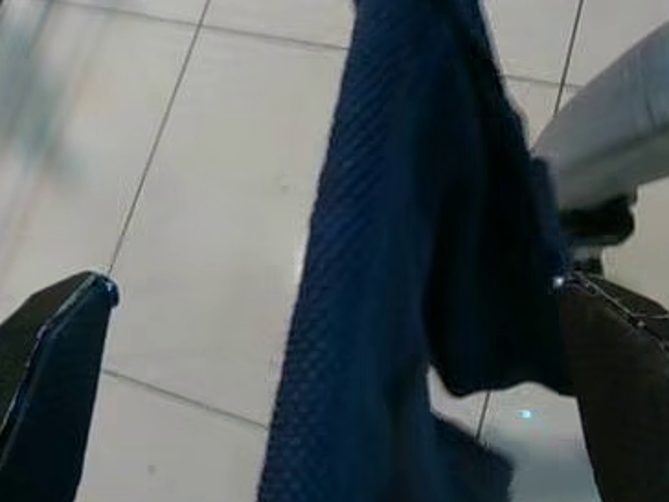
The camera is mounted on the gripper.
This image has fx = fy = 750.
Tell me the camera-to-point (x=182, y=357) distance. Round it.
96cm
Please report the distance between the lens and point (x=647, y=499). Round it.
9cm
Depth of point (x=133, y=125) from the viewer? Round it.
105cm
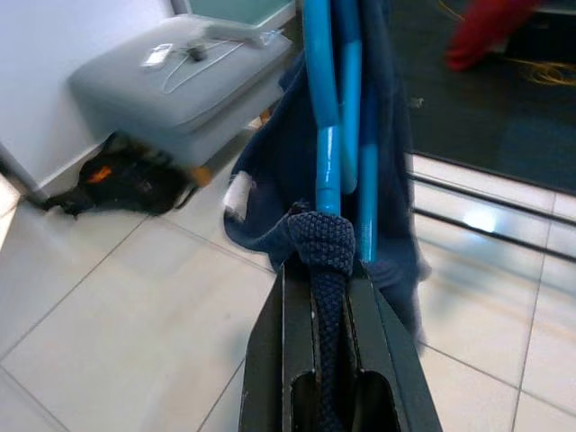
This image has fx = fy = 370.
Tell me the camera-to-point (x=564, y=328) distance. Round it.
74cm
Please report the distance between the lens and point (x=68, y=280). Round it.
96cm
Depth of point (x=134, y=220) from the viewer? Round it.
107cm
